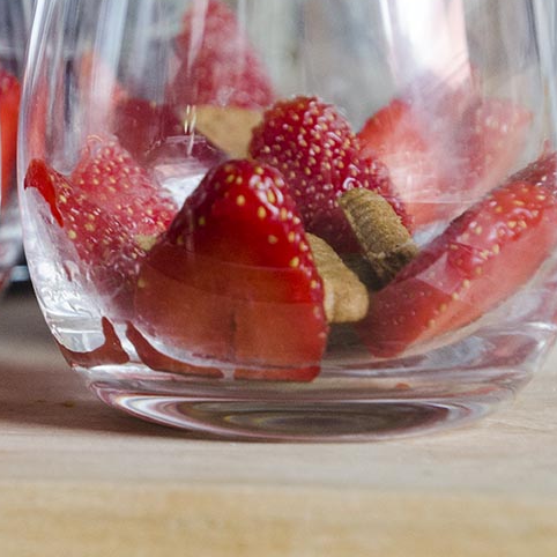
Q1. Tell me how far it is between point column 422, row 96 and the whole strawberry at column 319, row 164. (Unit: cm) Return JSON.
A1. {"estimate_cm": 1.9}

Q2. From point column 455, row 95, how far is point column 185, row 96, in cm? Return JSON.
A2. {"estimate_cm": 4.2}

Q3. camera to the whole strawberry at column 319, row 164 distance pls
(Unit: cm) Return JSON.
A3. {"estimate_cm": 39.1}

Q4. please estimate depth for point column 422, row 96
(Unit: cm) Return JSON.
A4. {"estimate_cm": 39.2}

Q5. Can you tell how far point column 455, row 95 is from the camera, in cm? Return JSON.
A5. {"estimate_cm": 39.3}

